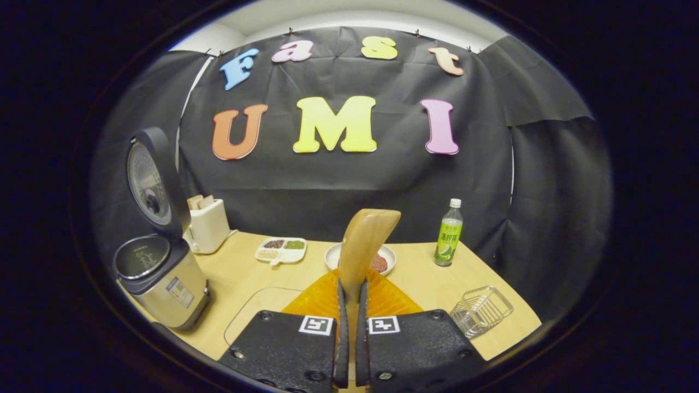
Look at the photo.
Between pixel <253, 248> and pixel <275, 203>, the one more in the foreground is pixel <253, 248>.
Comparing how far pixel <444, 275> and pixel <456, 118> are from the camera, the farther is pixel <456, 118>.
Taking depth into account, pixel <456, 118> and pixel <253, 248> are 105.0 cm apart.
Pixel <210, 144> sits 59.5 cm from the camera.
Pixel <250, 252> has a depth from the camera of 48.4 cm.
